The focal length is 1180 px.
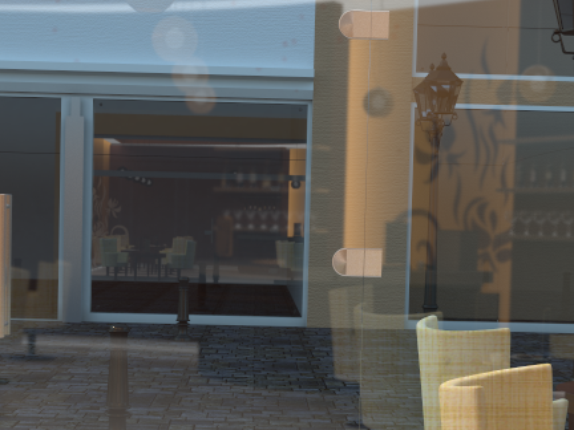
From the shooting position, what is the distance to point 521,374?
3.83m

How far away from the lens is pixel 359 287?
500cm

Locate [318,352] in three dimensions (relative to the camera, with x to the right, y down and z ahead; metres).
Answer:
(0.13, 0.59, 4.99)

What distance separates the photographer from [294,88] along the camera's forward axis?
16.4 feet

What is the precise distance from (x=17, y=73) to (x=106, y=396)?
55.5 inches

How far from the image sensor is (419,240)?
5010 mm

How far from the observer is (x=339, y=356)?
5.00 metres

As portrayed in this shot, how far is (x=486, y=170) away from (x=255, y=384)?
134 centimetres

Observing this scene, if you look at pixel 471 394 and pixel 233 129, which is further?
pixel 233 129

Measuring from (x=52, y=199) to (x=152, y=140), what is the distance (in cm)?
49

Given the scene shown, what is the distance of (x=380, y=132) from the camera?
16.4ft

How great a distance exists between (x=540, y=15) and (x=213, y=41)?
138cm

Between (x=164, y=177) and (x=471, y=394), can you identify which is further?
(x=164, y=177)

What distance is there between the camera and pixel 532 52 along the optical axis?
5.03 meters

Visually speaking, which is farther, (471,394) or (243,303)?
(243,303)

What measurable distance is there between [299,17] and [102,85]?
2.86 ft

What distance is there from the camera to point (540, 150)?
198 inches

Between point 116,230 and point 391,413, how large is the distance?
4.61 feet

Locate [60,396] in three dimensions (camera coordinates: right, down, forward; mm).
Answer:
(-964, 771, 4966)

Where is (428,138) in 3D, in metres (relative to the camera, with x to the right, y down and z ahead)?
(0.60, -0.32, 5.01)

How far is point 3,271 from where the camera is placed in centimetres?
490
